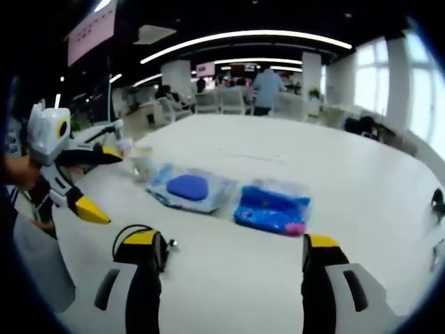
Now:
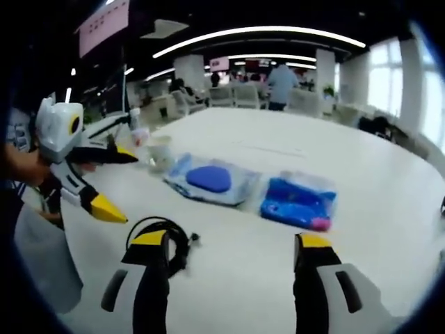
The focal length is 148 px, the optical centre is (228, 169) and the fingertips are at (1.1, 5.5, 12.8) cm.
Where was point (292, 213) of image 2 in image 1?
[265, 220]
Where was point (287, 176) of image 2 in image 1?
[260, 184]
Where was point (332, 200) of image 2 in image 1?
[307, 205]
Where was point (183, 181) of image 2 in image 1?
[164, 190]
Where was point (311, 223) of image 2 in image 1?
[285, 228]
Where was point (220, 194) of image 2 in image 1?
[197, 202]
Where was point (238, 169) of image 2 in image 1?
[215, 178]
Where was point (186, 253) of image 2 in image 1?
[166, 257]
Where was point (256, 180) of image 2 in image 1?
[232, 188]
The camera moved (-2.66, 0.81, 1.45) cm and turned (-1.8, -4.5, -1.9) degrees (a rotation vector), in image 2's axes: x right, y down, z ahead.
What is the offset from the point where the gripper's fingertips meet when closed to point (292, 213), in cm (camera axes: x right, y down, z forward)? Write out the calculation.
Same point in image 1: (265, 220)
Lens distortion: too large to triangulate
Depth by eye ≈ 22.6 cm
Right of the camera ≈ 10.8 cm
Down from the camera ≈ 7.6 cm
From the fingertips = (right, down, depth) - fingertips = (10.8, 7.6, 22.6) - (1.1, 5.5, 12.8) = (9.7, 2.1, 9.8) cm
Between the fingers? no
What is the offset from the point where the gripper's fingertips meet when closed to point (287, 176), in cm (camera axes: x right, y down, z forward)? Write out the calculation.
Same point in image 1: (260, 184)
Lens distortion: too large to triangulate
Depth by eye ≈ 24.0 cm
Right of the camera ≈ 10.1 cm
Down from the camera ≈ 1.2 cm
From the fingertips = (right, down, depth) - fingertips = (10.1, 1.2, 24.0) - (1.1, 5.5, 12.8) = (9.0, -4.3, 11.2) cm
Between the fingers? no
